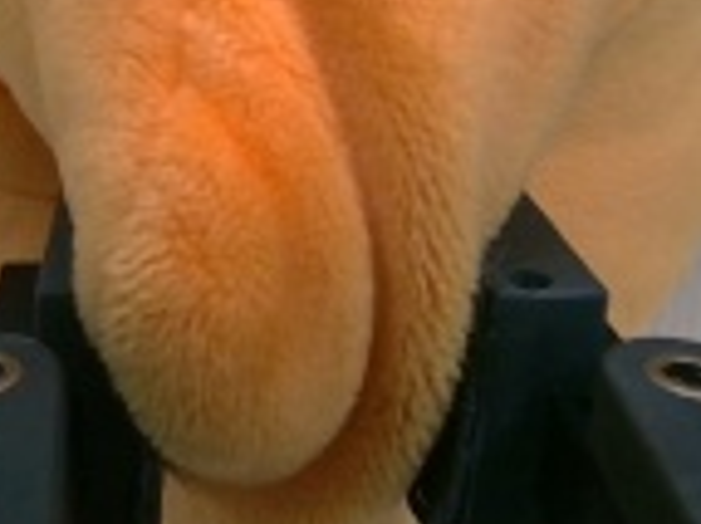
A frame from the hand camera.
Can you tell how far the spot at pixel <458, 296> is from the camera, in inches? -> approx. 3.3 inches
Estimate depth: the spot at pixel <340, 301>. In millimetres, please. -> approx. 80 millimetres
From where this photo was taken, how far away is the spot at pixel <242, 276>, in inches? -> approx. 3.0 inches
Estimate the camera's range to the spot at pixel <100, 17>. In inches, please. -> approx. 2.9 inches
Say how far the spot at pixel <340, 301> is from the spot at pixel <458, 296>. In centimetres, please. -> approx. 0.9 centimetres
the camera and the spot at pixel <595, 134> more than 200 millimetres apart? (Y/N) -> N
